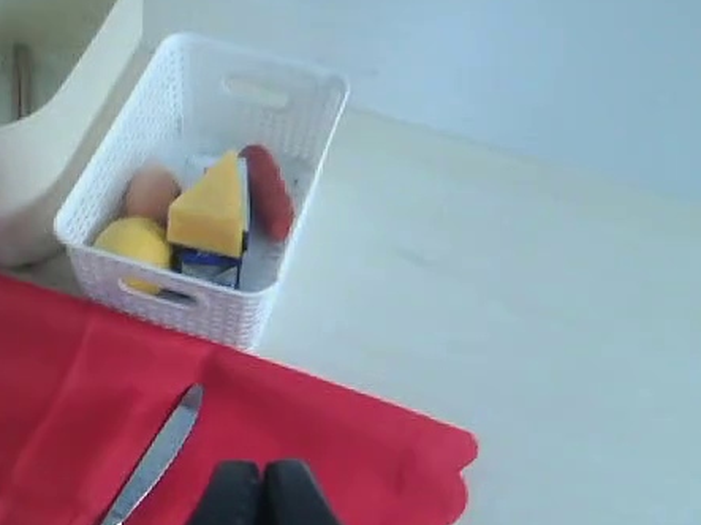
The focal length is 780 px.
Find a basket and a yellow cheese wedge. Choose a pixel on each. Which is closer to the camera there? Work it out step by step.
Basket: at (208, 98), depth ≈ 63.5 cm
Yellow cheese wedge: at (208, 214), depth ≈ 50.6 cm
Compare the depths: 50.6 < 63.5
Closer: yellow cheese wedge
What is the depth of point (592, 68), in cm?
58.5
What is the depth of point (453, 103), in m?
0.66
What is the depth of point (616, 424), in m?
0.54
